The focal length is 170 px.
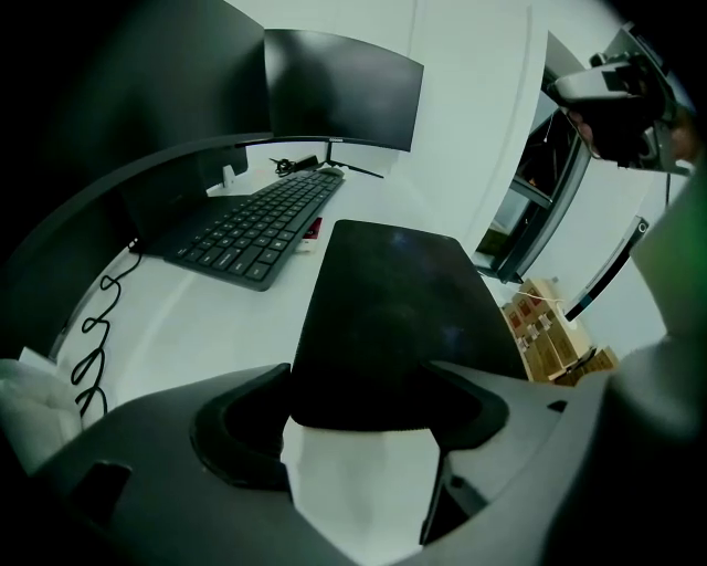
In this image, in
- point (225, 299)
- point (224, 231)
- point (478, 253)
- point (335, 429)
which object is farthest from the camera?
point (478, 253)

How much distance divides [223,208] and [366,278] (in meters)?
0.296

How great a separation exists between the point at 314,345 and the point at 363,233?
0.542ft

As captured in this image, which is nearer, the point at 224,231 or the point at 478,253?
the point at 224,231

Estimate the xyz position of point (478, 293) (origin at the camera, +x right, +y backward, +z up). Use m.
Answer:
(0.143, -0.165, -0.013)

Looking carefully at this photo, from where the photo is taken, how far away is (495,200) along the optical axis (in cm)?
63.5

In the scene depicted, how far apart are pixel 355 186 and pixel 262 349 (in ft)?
1.414

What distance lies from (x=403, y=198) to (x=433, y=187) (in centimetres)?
42.9

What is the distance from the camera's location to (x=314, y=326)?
119 millimetres

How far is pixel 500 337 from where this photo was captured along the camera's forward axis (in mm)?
125

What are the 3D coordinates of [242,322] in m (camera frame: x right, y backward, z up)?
(-0.089, -0.117, -0.032)

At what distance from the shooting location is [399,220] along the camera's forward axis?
0.933ft

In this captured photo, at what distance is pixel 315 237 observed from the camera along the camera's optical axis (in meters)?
0.211

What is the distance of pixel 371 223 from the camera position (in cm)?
25.0

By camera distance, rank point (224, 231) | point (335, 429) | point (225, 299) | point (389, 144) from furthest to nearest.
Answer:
1. point (389, 144)
2. point (224, 231)
3. point (225, 299)
4. point (335, 429)

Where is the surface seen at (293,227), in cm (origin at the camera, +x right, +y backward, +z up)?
(-7.5, -19.3, 6.7)

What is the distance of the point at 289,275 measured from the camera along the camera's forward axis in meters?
0.157

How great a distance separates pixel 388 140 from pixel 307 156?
0.964 ft

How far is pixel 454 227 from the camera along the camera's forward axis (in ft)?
2.609

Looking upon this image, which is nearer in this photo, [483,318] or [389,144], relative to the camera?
[483,318]

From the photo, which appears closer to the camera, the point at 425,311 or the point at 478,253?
the point at 425,311

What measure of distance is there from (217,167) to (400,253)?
1.663 feet

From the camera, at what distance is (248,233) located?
0.550ft
